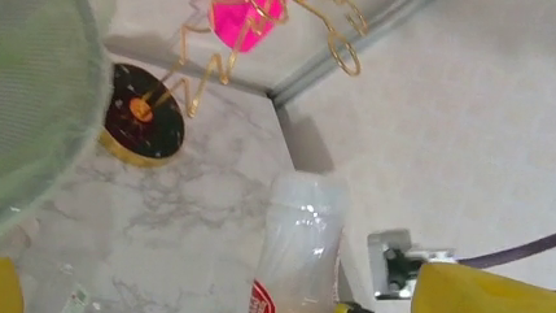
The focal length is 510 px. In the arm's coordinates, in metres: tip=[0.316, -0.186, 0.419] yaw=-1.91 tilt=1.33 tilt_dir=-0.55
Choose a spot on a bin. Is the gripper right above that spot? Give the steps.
Bin: at (20, 78)
Going straight down, the gripper lands: below the picture
Error right in the picture ≈ -0.010 m
Error up in the picture ≈ 0.213 m
Picture right, in the arm's axes = (cos(yaw), sin(yaw)) = (cos(-1.91), sin(-1.91)) = (-0.333, -0.943)
Picture up, in the arm's axes = (-sin(yaw), cos(yaw)) = (0.943, -0.333)
Move = error right × picture right + error up × picture up = -0.010 × (-0.333, -0.943) + 0.213 × (0.943, -0.333) = (0.204, -0.061) m
New position = tip + move = (0.316, -0.186) + (0.204, -0.061) = (0.520, -0.247) m
Distance to move = √(0.204² + (-0.061)²) = 0.213 m
Lined up (within 0.02 m)? 0.213 ≥ 0.02, so no
